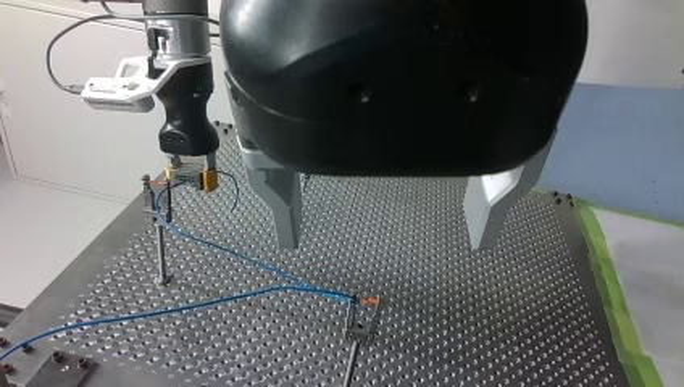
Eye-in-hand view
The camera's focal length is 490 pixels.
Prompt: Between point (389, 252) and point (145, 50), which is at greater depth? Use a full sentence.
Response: Looking at point (389, 252) and point (145, 50), the one further back is point (145, 50).

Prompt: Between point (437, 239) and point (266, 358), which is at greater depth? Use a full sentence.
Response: Looking at point (437, 239) and point (266, 358), the one further back is point (437, 239).

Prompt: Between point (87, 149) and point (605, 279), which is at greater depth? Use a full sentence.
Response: Looking at point (87, 149) and point (605, 279), the one further back is point (87, 149).

